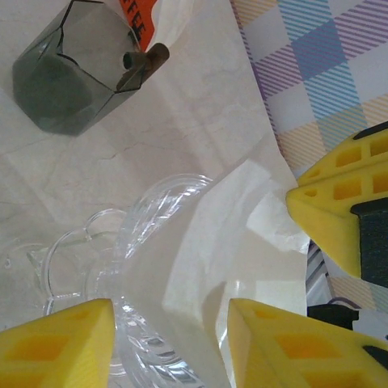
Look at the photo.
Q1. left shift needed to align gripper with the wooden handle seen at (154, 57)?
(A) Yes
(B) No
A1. A

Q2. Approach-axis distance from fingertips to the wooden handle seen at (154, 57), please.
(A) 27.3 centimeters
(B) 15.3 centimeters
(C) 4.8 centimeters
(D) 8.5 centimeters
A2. A

